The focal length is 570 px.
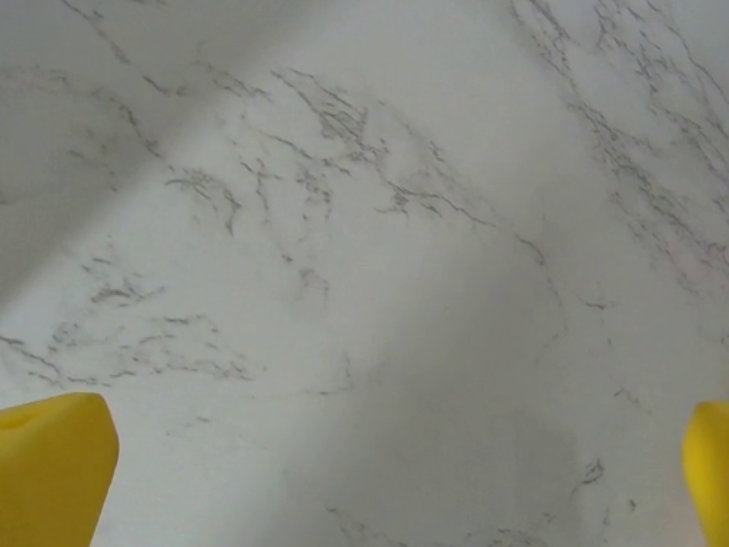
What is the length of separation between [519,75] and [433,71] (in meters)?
0.046

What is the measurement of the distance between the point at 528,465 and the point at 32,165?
7.95 inches

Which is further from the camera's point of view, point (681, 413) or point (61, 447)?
point (681, 413)

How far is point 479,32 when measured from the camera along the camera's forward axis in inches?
9.51

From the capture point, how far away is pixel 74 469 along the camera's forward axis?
8.8 cm

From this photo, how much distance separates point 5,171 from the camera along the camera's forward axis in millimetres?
165

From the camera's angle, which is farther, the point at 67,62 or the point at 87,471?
the point at 67,62

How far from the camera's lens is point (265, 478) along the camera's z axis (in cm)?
18.3

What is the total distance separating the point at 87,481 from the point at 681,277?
274 millimetres

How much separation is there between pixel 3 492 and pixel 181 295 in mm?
109

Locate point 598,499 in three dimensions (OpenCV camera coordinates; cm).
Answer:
(9.8, 9.5, 23.5)

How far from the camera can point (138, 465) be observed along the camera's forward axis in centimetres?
16.9

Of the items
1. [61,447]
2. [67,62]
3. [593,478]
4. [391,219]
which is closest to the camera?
[61,447]

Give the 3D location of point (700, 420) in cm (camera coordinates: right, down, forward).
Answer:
(5.4, 2.3, 8.8)

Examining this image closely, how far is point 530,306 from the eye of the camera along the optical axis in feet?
0.765

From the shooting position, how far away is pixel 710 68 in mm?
307

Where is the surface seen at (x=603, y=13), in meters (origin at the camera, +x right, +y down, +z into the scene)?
(0.122, -0.132, 0.276)

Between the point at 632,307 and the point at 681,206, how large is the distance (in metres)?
0.068

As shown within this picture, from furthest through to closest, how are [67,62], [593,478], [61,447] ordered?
[593,478] > [67,62] > [61,447]

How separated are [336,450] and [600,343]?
12.9cm

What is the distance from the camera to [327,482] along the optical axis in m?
0.191

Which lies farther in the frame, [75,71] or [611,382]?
[611,382]

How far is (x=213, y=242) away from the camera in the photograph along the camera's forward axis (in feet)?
0.609
